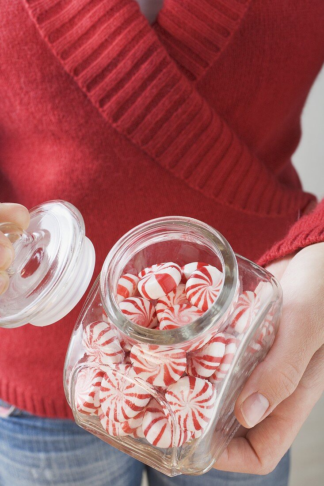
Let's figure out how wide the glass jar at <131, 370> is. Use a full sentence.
The estimated width of the glass jar at <131, 370> is 117 millimeters.
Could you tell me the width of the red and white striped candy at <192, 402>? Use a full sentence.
Width-wise, the red and white striped candy at <192, 402> comes in at 26 millimeters.
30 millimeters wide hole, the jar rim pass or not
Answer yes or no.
No.
